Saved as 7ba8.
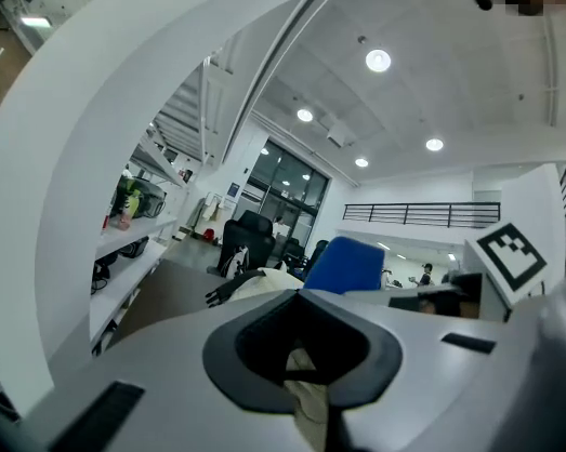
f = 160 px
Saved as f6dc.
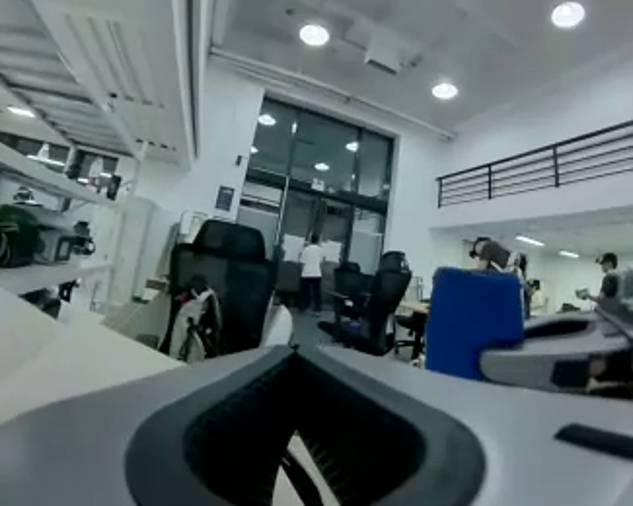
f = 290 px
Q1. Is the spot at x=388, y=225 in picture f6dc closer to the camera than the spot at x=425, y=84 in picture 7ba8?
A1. no

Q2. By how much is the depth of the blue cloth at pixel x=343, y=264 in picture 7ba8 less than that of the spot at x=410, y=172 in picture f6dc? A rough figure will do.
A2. 6.4 m

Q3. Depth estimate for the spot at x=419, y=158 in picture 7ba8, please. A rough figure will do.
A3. 4.7 m

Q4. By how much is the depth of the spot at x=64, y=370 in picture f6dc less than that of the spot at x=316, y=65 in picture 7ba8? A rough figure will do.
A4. 3.2 m

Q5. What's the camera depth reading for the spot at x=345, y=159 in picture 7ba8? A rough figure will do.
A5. 6.7 m

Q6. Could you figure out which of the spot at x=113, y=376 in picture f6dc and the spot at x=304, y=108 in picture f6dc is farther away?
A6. the spot at x=304, y=108 in picture f6dc

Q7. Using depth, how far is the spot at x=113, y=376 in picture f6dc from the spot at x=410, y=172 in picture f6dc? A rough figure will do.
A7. 7.1 m

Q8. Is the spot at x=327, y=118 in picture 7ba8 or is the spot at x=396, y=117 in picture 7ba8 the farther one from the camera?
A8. the spot at x=327, y=118 in picture 7ba8

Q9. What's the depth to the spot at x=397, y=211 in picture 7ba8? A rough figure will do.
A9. 5.2 m

